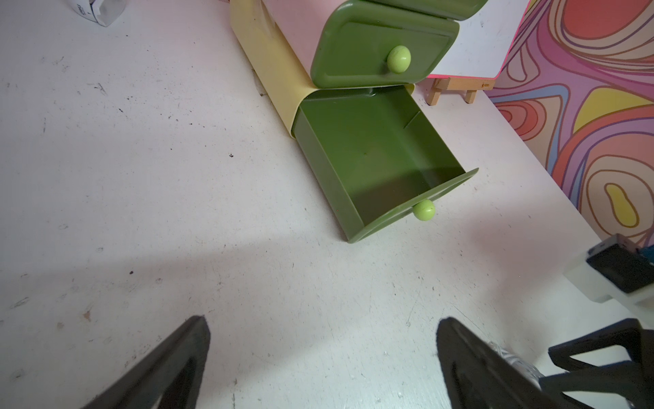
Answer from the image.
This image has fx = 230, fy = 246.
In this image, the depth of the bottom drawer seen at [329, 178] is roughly 22.7 centimetres.
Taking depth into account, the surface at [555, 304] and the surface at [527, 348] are 10.8 centimetres apart.
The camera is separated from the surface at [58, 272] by 15.2 centimetres.
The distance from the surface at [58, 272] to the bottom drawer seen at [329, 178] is 20.7 centimetres.
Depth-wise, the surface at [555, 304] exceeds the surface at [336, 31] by 14.9 centimetres.
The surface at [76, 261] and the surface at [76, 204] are 4.3 centimetres apart.
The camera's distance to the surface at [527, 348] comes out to 27.1 centimetres.
